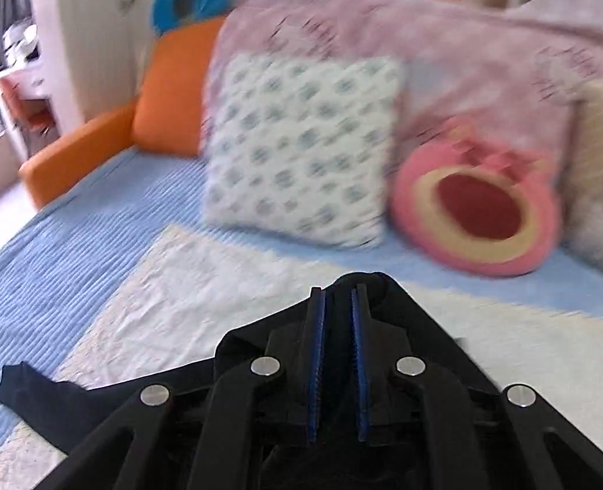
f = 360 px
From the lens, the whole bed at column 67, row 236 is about 786 mm away.
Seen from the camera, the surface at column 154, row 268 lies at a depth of 697 mm.
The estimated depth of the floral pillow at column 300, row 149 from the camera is 670 mm.
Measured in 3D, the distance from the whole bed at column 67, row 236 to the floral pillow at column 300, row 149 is 642 mm.
